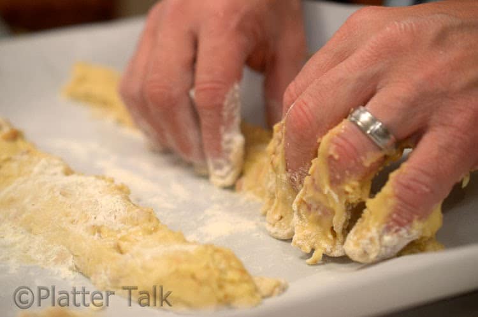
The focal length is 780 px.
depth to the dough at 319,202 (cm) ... 34
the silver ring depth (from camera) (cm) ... 32
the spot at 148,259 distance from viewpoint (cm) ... 33
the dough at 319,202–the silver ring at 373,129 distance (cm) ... 4
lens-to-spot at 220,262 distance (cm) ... 32
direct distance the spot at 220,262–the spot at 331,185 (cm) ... 6
